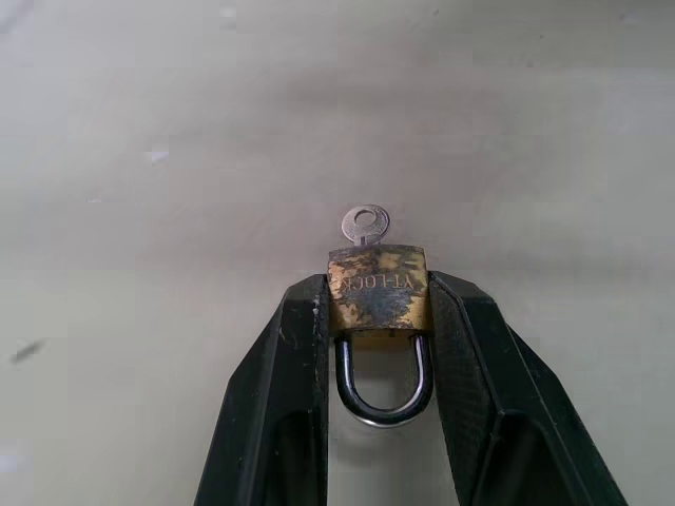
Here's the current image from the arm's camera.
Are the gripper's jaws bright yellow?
No, they're black.
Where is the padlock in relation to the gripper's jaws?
The padlock is between the two jaws.
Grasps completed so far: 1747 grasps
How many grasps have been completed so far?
So far, 1747 grasps have been completed.
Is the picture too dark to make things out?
No, it's bright enough.
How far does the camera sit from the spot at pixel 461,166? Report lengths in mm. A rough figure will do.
Roughly 130 mm from the viewpoint.
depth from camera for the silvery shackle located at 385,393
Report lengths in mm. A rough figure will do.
95 mm.
